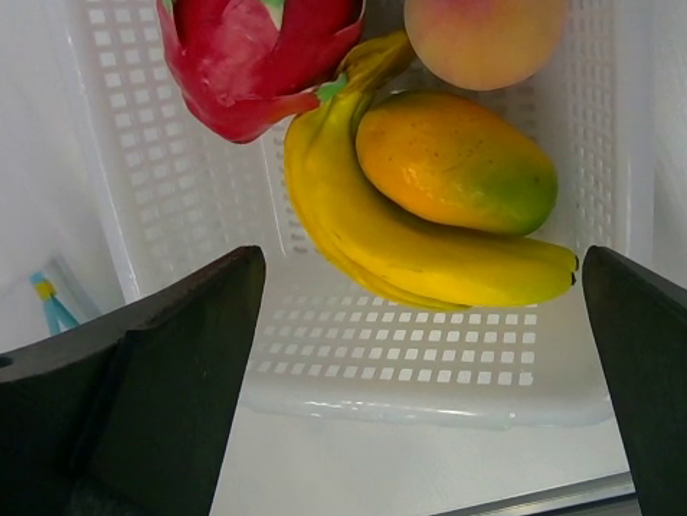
(1) Do the gripper's fingertips sit more than 30 centimetres away from the perforated white tray @ 186,195, measured in a straight line?
Solution: nope
(2) If the robot picked up the orange-yellow round fruit @ 437,150, would it need to carry it left or right to reach the perforated white tray @ 186,195?
Solution: left
